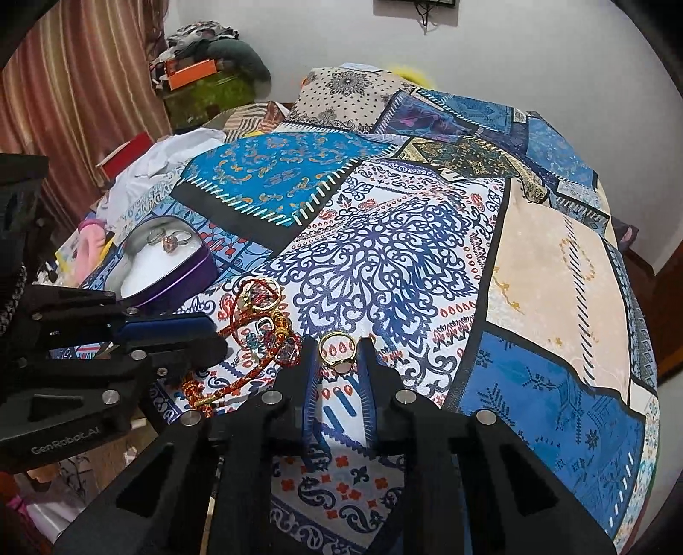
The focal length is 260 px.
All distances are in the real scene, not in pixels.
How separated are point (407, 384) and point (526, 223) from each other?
19.5 cm

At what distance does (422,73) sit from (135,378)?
4.937 feet

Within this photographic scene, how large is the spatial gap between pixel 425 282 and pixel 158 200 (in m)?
0.366

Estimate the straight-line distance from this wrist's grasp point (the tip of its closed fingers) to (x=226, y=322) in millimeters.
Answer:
63

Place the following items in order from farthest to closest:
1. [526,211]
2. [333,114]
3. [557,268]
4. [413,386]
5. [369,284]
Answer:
[333,114] → [526,211] → [557,268] → [369,284] → [413,386]

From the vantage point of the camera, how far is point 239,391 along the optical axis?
0.108 m

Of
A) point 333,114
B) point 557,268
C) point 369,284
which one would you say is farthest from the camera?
point 333,114

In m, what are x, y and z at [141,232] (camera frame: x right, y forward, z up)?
(-0.186, 0.205, 0.049)

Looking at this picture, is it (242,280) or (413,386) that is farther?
(242,280)

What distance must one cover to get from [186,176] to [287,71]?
148.4 centimetres

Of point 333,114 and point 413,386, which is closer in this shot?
point 413,386

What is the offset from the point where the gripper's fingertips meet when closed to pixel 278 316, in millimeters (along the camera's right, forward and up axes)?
(-29, 6, 19)

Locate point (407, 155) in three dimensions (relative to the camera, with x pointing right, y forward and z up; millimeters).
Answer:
(109, 344, 187)

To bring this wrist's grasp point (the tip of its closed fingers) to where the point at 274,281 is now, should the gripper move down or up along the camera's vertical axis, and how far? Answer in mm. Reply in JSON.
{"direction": "up", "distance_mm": 37}

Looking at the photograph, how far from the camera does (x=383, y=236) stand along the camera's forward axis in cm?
15.8

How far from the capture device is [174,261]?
0.186 meters

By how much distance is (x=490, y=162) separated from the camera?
0.326 meters

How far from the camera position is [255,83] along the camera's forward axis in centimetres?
133.1

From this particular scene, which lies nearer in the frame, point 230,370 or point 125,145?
point 230,370

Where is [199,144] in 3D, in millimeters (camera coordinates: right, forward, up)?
(-476, 759, 491)

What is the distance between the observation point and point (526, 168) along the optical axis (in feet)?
1.061

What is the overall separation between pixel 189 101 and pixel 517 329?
69.05 inches

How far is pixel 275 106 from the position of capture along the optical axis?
841 mm

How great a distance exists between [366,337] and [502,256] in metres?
0.123

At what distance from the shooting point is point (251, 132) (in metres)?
0.854

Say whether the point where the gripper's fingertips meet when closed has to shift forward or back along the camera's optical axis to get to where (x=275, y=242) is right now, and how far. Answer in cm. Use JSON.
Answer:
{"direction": "forward", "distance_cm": 9.3}

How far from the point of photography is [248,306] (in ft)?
0.465
